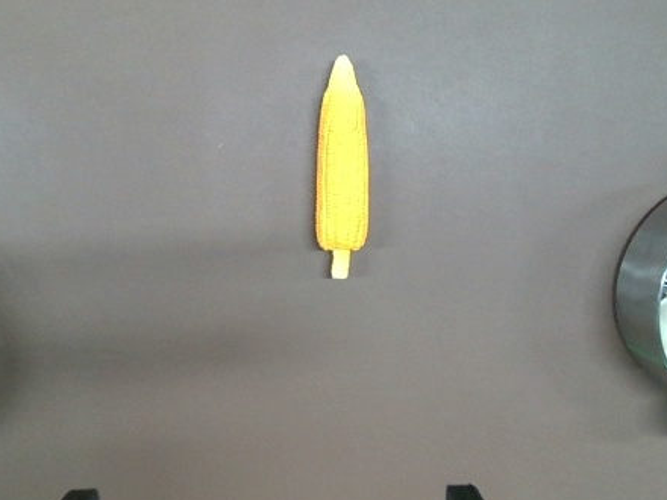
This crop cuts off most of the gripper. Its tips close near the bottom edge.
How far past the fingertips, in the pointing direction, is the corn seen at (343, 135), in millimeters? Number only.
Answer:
394
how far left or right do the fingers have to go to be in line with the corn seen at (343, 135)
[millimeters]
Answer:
right: 41
